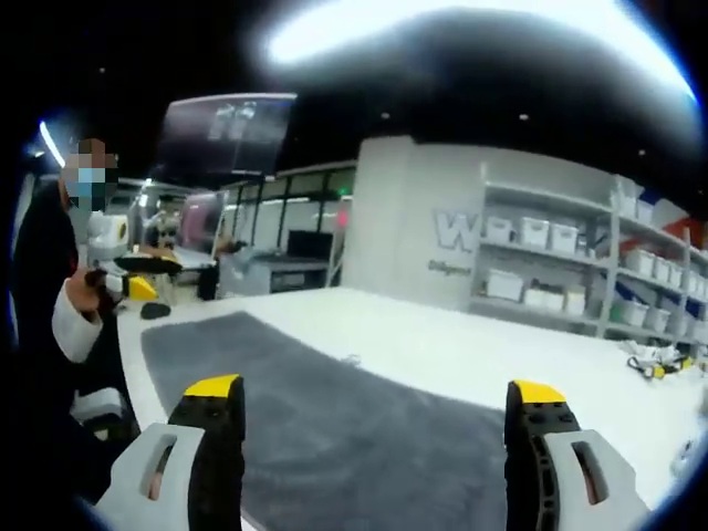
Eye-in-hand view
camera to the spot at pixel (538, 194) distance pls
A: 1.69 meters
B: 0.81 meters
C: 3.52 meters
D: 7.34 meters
A: 1.69 meters
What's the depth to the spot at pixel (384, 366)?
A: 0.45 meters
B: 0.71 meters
A: 0.45 meters
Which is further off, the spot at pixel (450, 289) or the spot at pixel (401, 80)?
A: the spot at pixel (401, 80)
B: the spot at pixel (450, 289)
B: the spot at pixel (450, 289)
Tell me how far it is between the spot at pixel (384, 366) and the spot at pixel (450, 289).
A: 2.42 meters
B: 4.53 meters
A: 2.42 meters
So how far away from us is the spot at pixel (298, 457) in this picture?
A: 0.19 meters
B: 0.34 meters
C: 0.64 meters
A: 0.19 meters
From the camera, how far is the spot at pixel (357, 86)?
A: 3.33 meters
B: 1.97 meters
B: 1.97 meters
